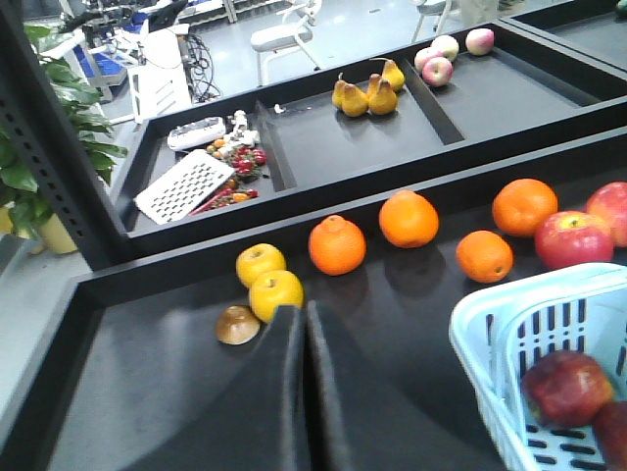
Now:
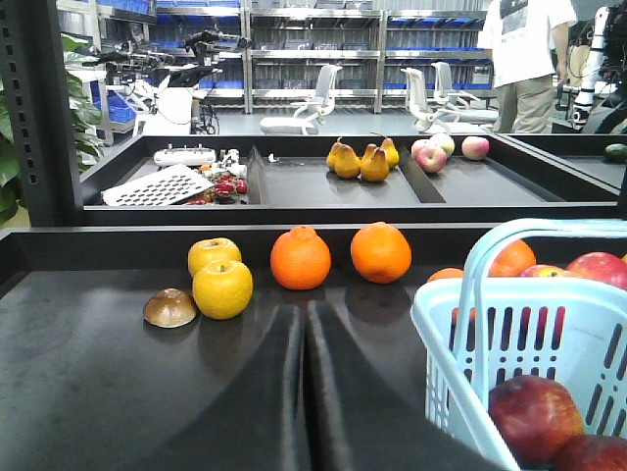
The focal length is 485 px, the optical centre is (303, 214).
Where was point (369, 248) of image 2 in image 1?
[398, 224]
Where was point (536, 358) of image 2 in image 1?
[566, 332]
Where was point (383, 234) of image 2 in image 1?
[407, 205]
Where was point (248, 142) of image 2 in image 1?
[250, 98]
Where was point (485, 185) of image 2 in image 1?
[497, 91]
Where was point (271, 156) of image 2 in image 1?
[277, 106]
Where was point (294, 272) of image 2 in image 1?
[334, 263]
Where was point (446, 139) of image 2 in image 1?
[448, 42]
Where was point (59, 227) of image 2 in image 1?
[115, 262]
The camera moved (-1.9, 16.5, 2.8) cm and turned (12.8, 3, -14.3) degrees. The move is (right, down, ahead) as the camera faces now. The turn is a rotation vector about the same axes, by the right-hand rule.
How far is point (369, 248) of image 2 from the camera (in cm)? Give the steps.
In image 1: (398, 224)
Lens distortion: small
Without the rotation = (398, 224) rotated by (-12.8, -3, 14.3) degrees = (356, 354)
Parallax in y = 354 - 248 = 106 px
Pixels from centre = 354 - 214 = 140 px
Depth = (focal length · move down - pixels from centre · move ahead) / parallax = (485 · 16.5 - 140 · 2.8) / 106 = (8002.5 - 392) / 106 = 7610.5 / 106 = 71.8 cm
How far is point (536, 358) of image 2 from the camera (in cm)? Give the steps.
In image 1: (566, 332)
Lens distortion: small
Without the rotation = (566, 332) rotated by (-12.8, -3, 14.3) degrees = (505, 515)
Parallax in y = 515 - 358 = 157 px
Pixels from centre = 515 - 214 = 301 px
Depth = (focal length · move down - pixels from centre · move ahead) / parallax = (485 · 16.5 - 301 · 2.8) / 157 = (8002.5 - 842.8) / 157 = 7159.7 / 157 = 45.6 cm
